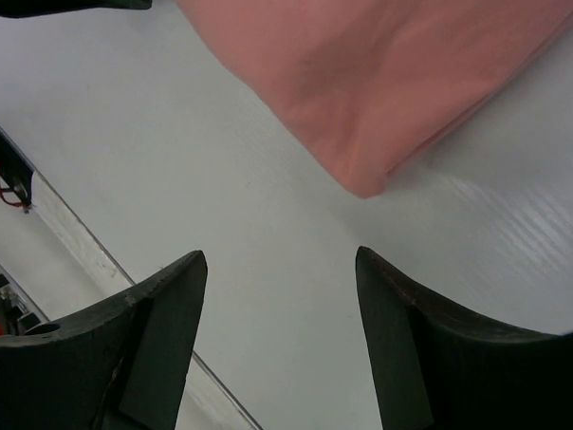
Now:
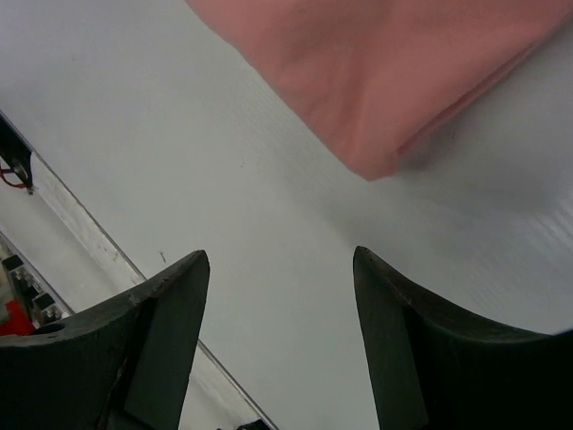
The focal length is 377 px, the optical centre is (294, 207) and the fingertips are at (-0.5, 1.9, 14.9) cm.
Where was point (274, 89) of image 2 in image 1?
[283, 123]
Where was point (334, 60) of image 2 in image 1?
[334, 101]
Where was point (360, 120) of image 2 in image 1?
[355, 149]
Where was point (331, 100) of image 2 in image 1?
[330, 133]
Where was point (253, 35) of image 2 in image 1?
[267, 79]
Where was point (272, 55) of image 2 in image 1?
[282, 96]
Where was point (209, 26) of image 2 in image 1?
[227, 68]
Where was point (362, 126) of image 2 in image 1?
[357, 154]
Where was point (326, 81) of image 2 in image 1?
[327, 117]
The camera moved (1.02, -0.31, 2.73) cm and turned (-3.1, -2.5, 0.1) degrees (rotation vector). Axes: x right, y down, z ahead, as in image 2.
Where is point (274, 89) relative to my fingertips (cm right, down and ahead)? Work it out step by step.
In image 1: (283, 123)
Lens distortion: small
Corrected for the turn = (283, 123) rotated by (3.1, 2.5, -0.1) degrees = (299, 101)
Shift in x = 299 - 274 = 25 px
Pixels from centre = 299 - 294 = 5 px
Depth = (focal length * move right - pixels from centre * move ahead) / shift = (377 * 1.02 - 5 * 2.73) / 25 = (384.54 - 13.65) / 25 = 370.89 / 25 = 14.8 cm
Right of the camera = (x - centre x) * depth / focal length = (274 - 294) * 14.8 / 377 = -0.8 cm
Down from the camera = (y - centre y) * depth / focal length = (89 - 207) * 14.8 / 377 = -4.6 cm
From the fingertips = (right, down, depth) - fingertips = (-0.8, -4.6, 14.8) - (-0.5, 1.9, 14.9) = (-0.3, -6.5, -0.1) cm
Between the fingers? no
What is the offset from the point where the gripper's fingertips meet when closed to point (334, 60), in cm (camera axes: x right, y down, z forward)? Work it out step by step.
In image 1: (334, 101)
Lens distortion: small
Corrected for the turn = (334, 101) rotated by (3.1, 2.5, -0.1) degrees = (351, 78)
Shift in y = 78 - 60 = 18 px
Pixels from centre = 78 - 207 = -129 px
Depth = (focal length * move down - pixels from centre * move ahead) / shift = (377 * (-0.31) - (-129) * 2.73) / 18 = (-116.87 - (-352.17)) / 18 = 235.3 / 18 = 13.1 cm
Right of the camera = (x - centre x) * depth / focal length = (334 - 294) * 13.1 / 377 = 1.4 cm
Down from the camera = (y - centre y) * depth / focal length = (60 - 207) * 13.1 / 377 = -5.1 cm
From the fingertips = (right, down, depth) - fingertips = (1.4, -5.1, 13.1) - (-0.5, 1.9, 14.9) = (1.9, -7.0, -1.8) cm
Between the fingers? no
